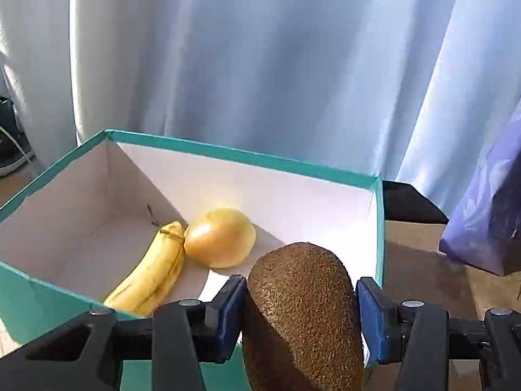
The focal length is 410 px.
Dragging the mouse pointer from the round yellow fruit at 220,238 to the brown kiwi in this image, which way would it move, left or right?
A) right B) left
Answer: A) right
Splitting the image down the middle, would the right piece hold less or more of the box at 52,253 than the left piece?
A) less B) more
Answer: A) less
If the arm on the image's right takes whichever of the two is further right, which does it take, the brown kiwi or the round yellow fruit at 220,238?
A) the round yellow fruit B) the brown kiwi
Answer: B) the brown kiwi
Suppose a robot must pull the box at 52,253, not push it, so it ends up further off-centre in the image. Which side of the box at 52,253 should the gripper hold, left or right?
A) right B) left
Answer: B) left
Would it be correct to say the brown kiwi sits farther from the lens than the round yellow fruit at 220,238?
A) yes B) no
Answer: B) no
